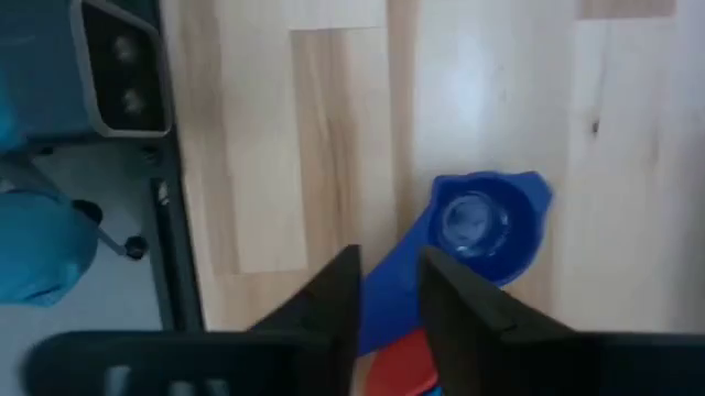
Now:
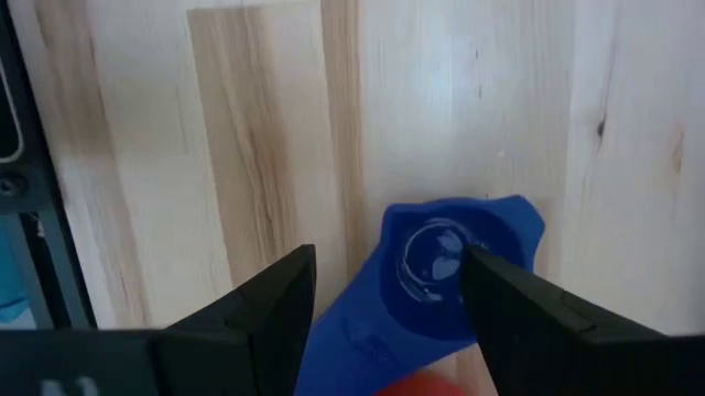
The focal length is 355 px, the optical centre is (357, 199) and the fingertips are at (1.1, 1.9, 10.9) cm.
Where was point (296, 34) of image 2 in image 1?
[368, 49]
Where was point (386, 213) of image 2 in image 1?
[434, 182]
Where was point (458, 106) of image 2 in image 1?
[486, 105]
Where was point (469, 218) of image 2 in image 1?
[495, 188]
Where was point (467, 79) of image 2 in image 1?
[493, 87]
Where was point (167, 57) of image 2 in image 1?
[272, 65]
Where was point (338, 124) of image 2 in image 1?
[396, 117]
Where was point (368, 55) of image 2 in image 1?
[421, 66]
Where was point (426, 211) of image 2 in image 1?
[466, 181]
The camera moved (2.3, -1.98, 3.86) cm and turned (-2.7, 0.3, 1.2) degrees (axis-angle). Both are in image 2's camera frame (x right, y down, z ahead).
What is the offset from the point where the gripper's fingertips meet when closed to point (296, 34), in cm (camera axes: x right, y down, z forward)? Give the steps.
Same point in image 1: (368, 49)
Lens distortion: small
Without the rotation = (368, 49) rotated by (2.7, -0.3, -1.2) degrees = (363, 29)
Disparity in x = 363 - 296 = 67 px
Pixels from centre = 363 - 357 = 6 px
Depth = (focal length × move right - pixels from centre × move ahead) / disparity = (355 × 2.3 - 6 × 3.86) / 67 = (816.5 - 23.16) / 67 = 793.34 / 67 = 11.8 cm
Right of the camera = (x - centre x) × depth / focal length = (296 - 357) × 11.8 / 355 = -2.0 cm
Down from the camera = (y - centre y) × depth / focal length = (34 - 199) × 11.8 / 355 = -5.5 cm
From the fingertips = (right, down, depth) - fingertips = (-2.0, -5.5, 11.8) - (1.1, 1.9, 10.9) = (-3.1, -7.4, 0.9) cm
Would closing now pinch that exact spot? no
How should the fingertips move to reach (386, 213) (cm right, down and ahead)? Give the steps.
Same point in image 1: (434, 182)
Lens distortion: small
Without the rotation = (434, 182) rotated by (2.7, -0.3, -1.2) degrees = (432, 164)
Disparity in y = 164 - 213 = -49 px
Pixels from centre = 164 - 199 = -35 px
Depth = (focal length × move down - pixels from centre × move ahead) / disparity = (355 × (-1.98) - (-35) × 3.86) / (-49) = (-702.9 - (-135.1)) / (-49) = -567.8 / (-49) = 11.6 cm
Right of the camera = (x - centre x) × depth / focal length = (386 - 357) × 11.6 / 355 = 0.9 cm
Down from the camera = (y - centre y) × depth / focal length = (213 - 199) × 11.6 / 355 = 0.5 cm
From the fingertips = (right, down, depth) - fingertips = (0.9, 0.5, 11.6) - (1.1, 1.9, 10.9) = (-0.2, -1.4, 0.7) cm
Would closing now pinch that exact spot? maybe
